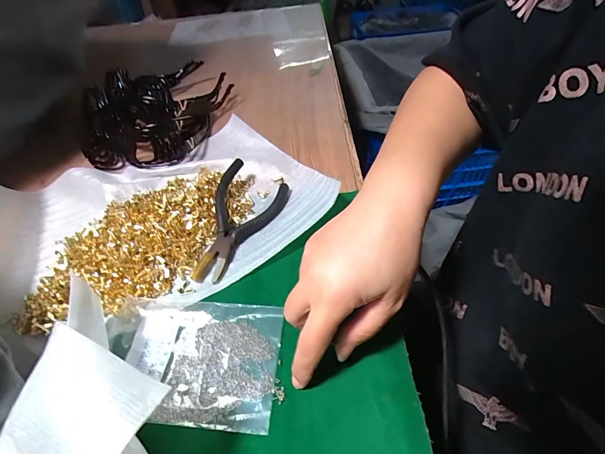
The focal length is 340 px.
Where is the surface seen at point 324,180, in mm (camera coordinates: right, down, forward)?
(23, -50, 362)

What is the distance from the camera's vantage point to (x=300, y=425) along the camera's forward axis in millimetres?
230

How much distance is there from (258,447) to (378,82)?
3.534ft

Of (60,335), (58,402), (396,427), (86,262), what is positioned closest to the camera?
(58,402)

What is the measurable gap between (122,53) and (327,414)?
3.116 feet

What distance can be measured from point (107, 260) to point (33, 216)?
16.5 cm

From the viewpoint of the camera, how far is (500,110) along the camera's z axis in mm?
264

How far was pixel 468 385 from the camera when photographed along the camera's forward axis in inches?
11.38

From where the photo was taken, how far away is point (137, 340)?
26.0cm

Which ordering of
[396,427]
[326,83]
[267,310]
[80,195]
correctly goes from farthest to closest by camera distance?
[326,83] → [80,195] → [267,310] → [396,427]

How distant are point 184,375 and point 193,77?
1.822 feet

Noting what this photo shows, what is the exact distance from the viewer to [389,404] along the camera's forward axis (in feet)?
0.761

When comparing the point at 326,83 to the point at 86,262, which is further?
the point at 326,83

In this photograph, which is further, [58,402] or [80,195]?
[80,195]

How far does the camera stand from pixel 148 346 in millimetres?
258

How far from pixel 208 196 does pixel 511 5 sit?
31.6 cm

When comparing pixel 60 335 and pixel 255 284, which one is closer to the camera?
pixel 60 335

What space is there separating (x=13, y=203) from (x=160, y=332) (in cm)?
29.1

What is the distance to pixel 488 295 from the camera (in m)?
0.291

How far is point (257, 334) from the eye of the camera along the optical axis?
0.893ft

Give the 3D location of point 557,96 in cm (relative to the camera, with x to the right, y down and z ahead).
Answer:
(15.7, -8.0, 20.6)

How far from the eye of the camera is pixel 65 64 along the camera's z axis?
52.5cm

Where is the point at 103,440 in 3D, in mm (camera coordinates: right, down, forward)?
(-92, 99, 156)
